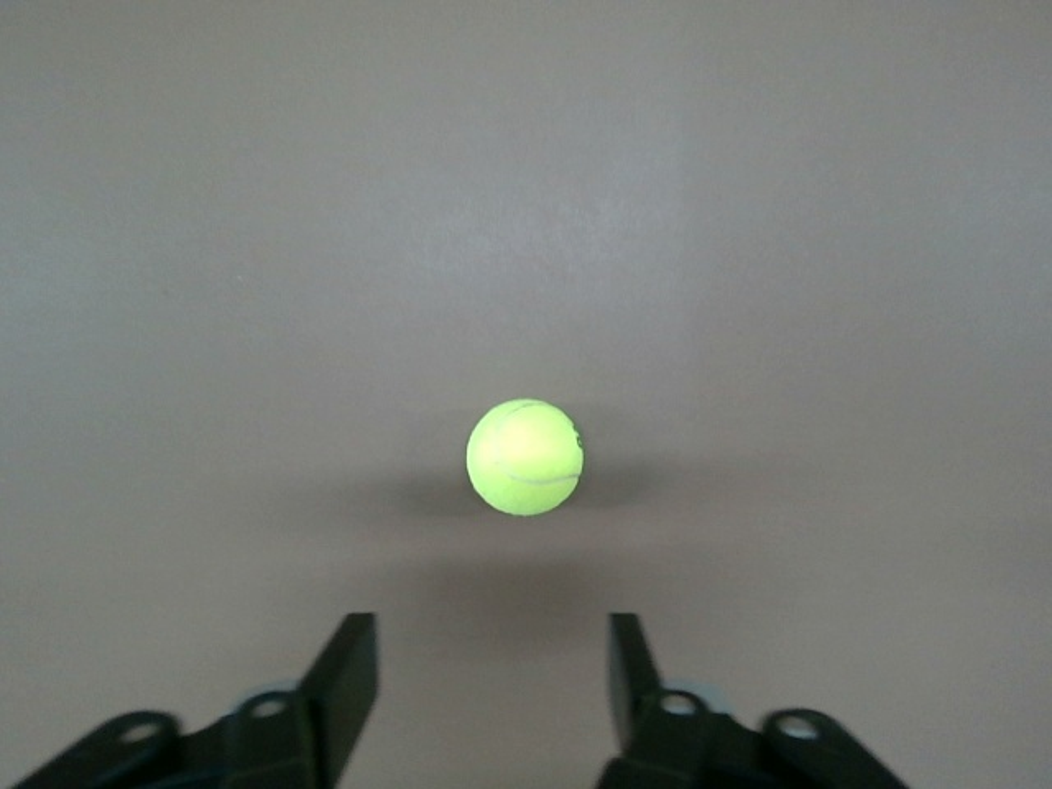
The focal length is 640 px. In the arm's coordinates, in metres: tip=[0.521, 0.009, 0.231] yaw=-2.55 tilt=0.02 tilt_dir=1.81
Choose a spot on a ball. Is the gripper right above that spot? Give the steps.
Ball: at (526, 457)
Spot straight below the gripper: (515, 476)
Gap right in the picture ≈ 0.006 m
Gap up in the picture ≈ 0.011 m
Picture right, in the arm's axes = (cos(yaw), sin(yaw)) = (cos(-2.55), sin(-2.55)) = (-0.830, -0.558)
Picture up, in the arm's axes = (-sin(yaw), cos(yaw)) = (0.558, -0.830)
Move = gap right × picture right + gap up × picture up = 0.006 × (-0.830, -0.558) + 0.011 × (0.558, -0.830) = (0.001, -0.012) m
New position = tip + move = (0.521, 0.009) + (0.001, -0.012) = (0.522, -0.003) m
Distance to move = √(0.001² + (-0.012)²) = 0.012 m
Lined up (within 0.02 m)? 0.012 < 0.02, so yes
